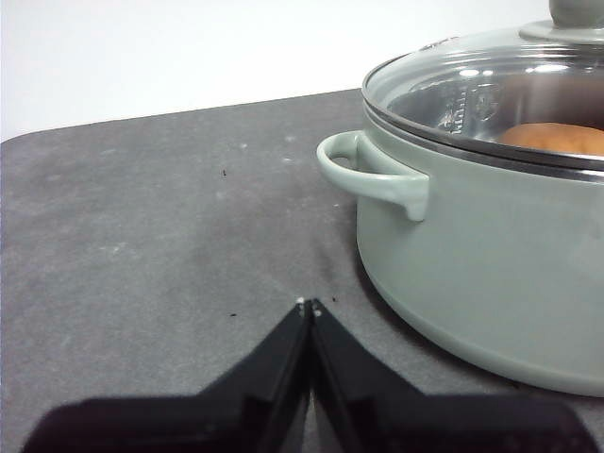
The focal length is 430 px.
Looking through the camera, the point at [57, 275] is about fourteen inches away.
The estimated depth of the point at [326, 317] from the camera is five inches.
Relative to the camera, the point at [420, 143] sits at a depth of eight inches.
